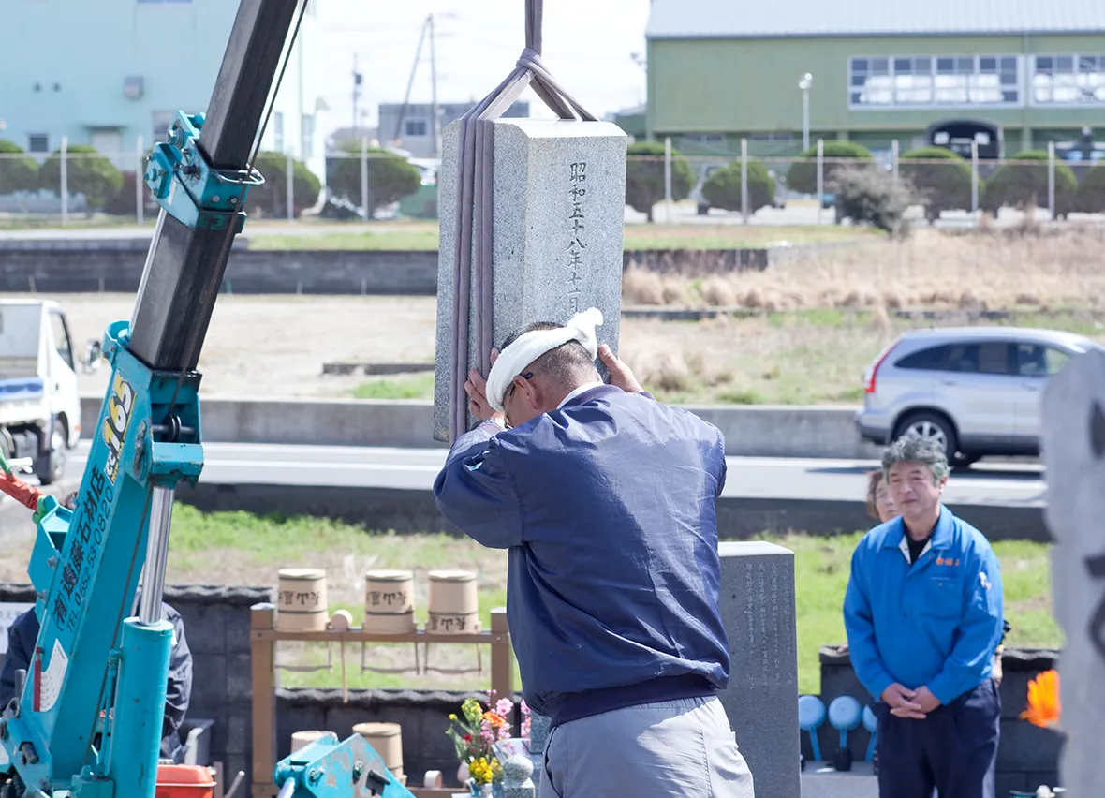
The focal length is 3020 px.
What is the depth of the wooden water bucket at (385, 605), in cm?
1645.3
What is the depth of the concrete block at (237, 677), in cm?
1606.2
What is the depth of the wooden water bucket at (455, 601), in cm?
1634.4
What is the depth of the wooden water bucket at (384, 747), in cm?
1515.6
